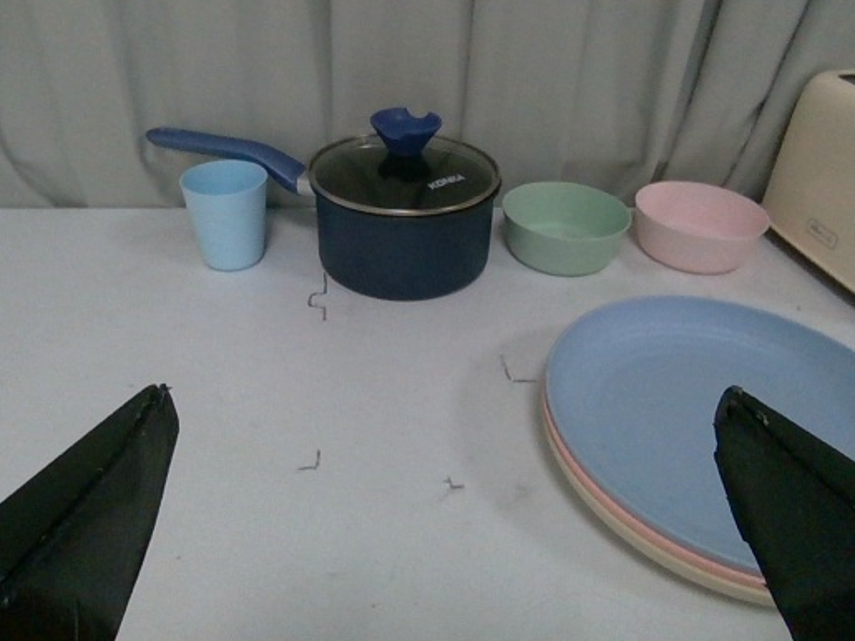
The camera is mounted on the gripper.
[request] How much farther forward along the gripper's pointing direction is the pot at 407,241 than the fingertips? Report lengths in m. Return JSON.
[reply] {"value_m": 0.387}
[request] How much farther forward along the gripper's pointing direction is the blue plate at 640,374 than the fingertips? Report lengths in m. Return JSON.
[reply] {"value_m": 0.283}
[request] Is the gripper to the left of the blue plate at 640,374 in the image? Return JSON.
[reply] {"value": true}
